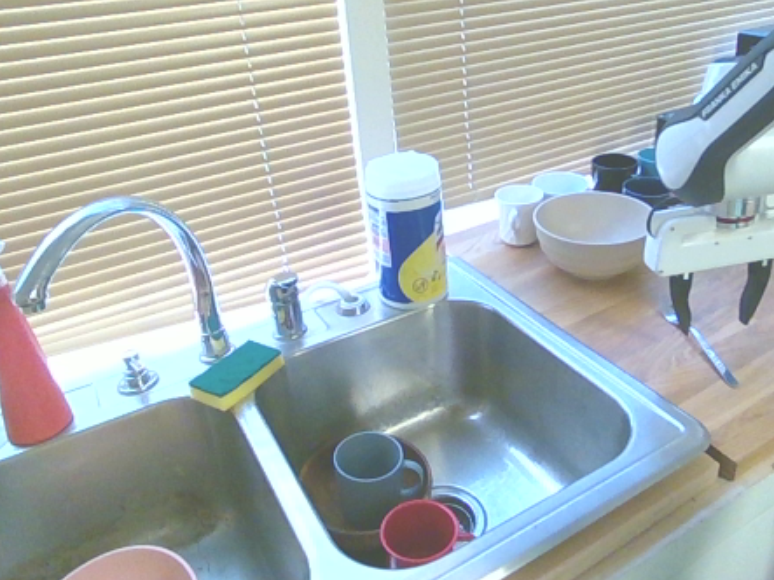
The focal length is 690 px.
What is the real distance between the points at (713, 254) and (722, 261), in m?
0.017
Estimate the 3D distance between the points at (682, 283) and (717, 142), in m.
0.276
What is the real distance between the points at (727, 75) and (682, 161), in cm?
9.5
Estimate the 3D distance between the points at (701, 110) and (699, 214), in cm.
20.8
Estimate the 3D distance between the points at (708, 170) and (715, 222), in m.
0.190
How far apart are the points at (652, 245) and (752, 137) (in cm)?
24.4
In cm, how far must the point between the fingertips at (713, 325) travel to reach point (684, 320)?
5.7
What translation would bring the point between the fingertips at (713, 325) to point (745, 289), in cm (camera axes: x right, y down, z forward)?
3.6, -4.9, -1.1
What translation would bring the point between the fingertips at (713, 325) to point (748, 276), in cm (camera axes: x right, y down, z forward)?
3.5, -6.6, -2.3
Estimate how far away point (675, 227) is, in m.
0.800
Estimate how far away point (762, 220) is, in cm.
82.6
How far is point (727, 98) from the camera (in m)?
0.600
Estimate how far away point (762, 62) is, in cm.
55.8
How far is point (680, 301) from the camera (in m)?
0.852
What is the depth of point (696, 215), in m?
0.804
